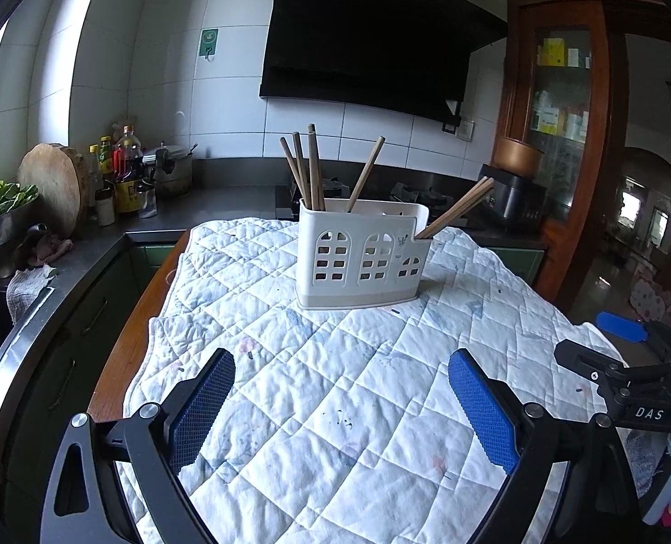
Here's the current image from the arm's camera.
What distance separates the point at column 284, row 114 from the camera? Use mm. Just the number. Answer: 1020
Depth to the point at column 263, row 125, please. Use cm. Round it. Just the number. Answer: 103
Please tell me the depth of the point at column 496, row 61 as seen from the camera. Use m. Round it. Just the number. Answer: 1.00
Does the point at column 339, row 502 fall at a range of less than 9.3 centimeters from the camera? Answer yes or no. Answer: no
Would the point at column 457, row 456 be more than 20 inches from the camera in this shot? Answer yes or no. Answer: no
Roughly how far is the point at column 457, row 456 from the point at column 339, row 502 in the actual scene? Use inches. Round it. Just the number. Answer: 5
